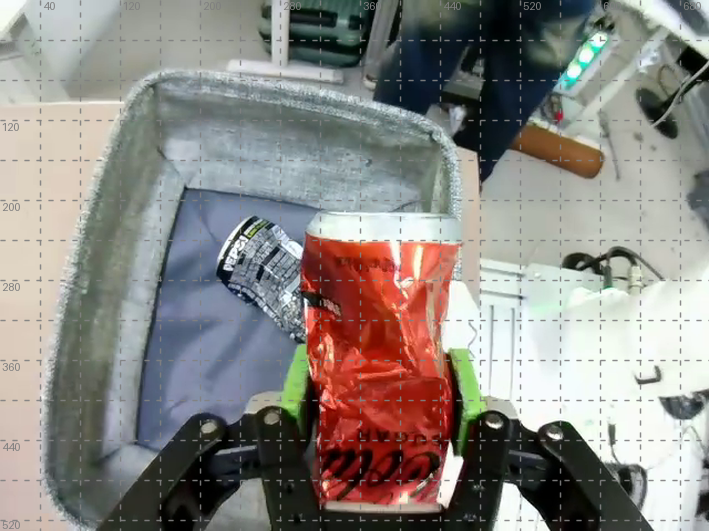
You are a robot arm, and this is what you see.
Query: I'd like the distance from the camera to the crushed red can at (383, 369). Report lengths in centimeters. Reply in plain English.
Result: 11.2 cm or so.
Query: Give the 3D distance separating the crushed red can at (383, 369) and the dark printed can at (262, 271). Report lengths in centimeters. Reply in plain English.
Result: My estimate is 16.8 cm.
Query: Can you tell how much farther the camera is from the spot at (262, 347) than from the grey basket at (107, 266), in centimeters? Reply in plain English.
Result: Approximately 5.5 cm.
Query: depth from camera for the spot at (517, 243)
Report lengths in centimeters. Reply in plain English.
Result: Estimated at 131.8 cm.
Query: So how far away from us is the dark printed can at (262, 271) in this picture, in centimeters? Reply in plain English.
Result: Around 26.3 cm.
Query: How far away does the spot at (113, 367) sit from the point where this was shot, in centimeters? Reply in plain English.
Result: Looks like 23.9 cm.
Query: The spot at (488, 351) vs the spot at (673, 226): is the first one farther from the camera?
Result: no
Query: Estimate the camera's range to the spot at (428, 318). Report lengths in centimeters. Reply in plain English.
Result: 11.2 cm or so.
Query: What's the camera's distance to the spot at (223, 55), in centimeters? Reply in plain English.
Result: Estimated at 134.6 cm.
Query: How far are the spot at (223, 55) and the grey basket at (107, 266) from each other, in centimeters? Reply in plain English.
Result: It's about 143.9 cm.
